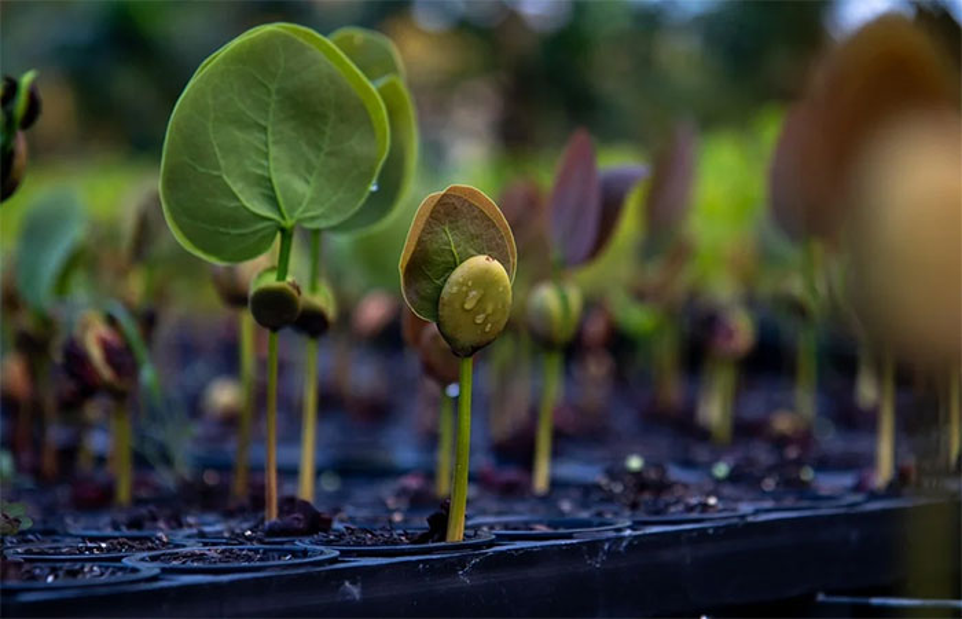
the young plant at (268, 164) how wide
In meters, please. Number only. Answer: 0.076
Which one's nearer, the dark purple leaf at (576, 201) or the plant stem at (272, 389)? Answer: plant stem
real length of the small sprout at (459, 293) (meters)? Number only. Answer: 0.118
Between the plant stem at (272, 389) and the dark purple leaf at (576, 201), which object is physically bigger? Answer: plant stem
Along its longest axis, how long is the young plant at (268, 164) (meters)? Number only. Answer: 0.179
